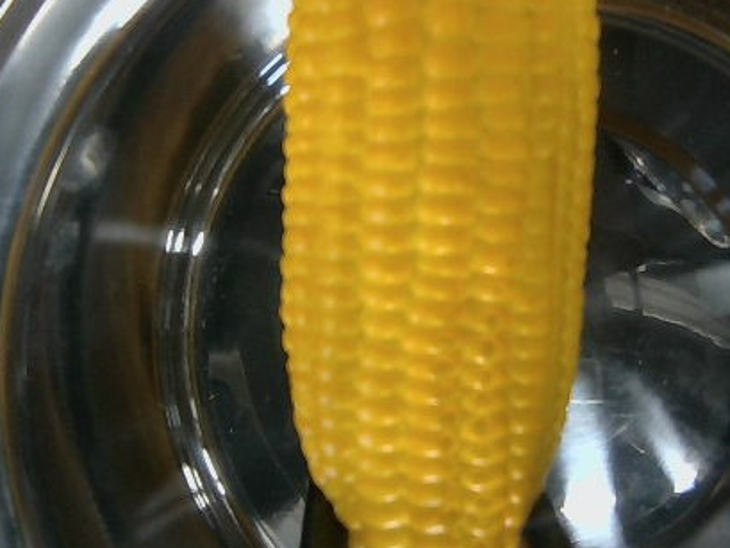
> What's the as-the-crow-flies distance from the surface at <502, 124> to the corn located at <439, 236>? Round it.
0.02 m
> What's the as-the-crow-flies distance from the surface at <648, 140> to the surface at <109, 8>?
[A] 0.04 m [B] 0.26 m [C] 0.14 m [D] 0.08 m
[C]
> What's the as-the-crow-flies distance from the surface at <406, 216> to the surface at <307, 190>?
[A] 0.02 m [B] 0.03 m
[A]
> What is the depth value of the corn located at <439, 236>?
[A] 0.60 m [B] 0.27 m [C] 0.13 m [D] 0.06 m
[C]
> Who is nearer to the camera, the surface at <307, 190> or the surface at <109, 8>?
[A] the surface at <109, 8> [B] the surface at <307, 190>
[B]
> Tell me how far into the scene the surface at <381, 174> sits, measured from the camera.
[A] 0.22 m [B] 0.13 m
[B]
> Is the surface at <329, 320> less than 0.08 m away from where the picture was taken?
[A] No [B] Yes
[A]
